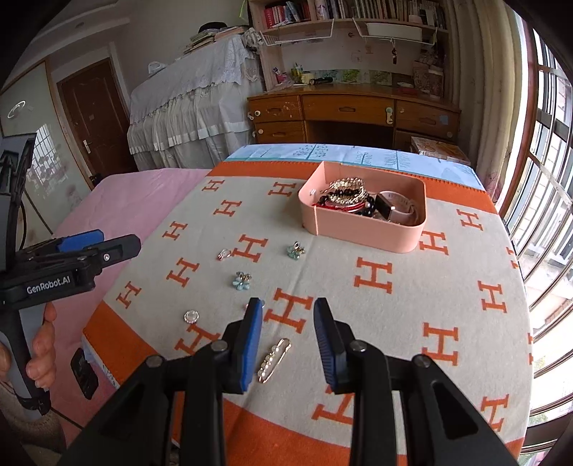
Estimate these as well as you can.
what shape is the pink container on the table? rectangular with rounded corners
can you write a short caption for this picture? a gripper reaches over a patterned tabletop scattered with small pieces of jewelry.
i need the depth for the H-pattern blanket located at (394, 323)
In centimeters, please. 19.9 centimetres
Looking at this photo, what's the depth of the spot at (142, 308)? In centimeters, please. 26.2 centimetres
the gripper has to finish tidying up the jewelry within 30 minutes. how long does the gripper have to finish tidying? 30 minutes
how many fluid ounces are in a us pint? 16 fluid ounces
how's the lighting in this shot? it's bright, with daylight coming in from the window on the right.
